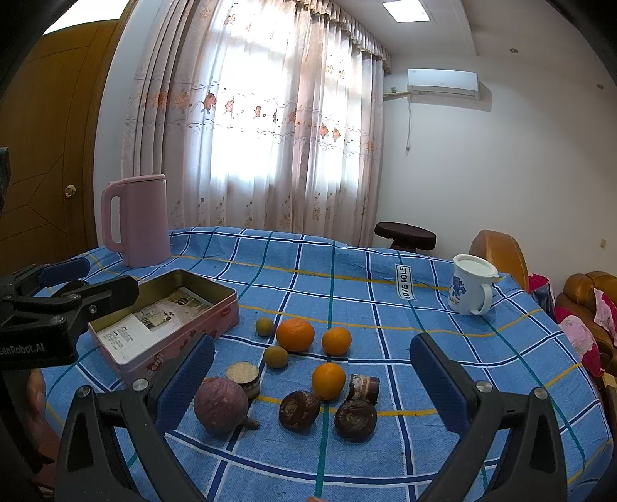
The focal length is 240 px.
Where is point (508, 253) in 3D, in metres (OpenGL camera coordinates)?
(1.150, 0.074, -1.019)

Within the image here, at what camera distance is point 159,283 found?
1.105 feet

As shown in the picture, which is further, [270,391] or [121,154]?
[121,154]

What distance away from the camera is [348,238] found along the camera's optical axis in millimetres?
2290

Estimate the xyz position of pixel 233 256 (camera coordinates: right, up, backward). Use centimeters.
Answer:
(-18.2, 2.2, -53.4)

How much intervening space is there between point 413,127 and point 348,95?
34.03 inches

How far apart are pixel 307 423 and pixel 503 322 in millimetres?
390

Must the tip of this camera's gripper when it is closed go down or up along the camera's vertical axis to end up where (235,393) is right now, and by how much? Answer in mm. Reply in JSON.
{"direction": "down", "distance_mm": 68}

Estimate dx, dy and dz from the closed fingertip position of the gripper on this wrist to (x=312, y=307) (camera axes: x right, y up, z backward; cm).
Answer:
(0.2, -3.2, -25.7)

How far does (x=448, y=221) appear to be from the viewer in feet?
7.05

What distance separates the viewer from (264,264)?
20.43 inches

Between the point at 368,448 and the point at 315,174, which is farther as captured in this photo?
the point at 315,174

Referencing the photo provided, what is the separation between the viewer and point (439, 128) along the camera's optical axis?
192.9 centimetres

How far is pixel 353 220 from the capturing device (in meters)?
2.25

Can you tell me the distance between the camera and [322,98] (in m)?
1.49

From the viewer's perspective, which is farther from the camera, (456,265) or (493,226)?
(493,226)

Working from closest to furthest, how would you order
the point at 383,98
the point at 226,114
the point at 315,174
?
the point at 226,114 < the point at 315,174 < the point at 383,98

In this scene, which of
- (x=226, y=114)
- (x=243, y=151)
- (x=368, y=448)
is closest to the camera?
(x=368, y=448)

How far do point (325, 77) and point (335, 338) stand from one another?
1.95 metres

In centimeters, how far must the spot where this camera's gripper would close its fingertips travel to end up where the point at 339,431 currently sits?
11.8

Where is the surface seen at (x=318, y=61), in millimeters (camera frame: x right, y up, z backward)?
(59, 1562, -1311)

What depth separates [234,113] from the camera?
1096 millimetres

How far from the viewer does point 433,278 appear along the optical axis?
0.47 meters

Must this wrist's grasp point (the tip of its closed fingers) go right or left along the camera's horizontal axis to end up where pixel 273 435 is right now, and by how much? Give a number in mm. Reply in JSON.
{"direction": "left", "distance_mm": 34}

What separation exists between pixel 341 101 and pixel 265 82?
0.82 m

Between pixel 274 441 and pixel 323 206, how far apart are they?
185.6 cm

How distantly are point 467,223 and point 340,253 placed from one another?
7.180 ft
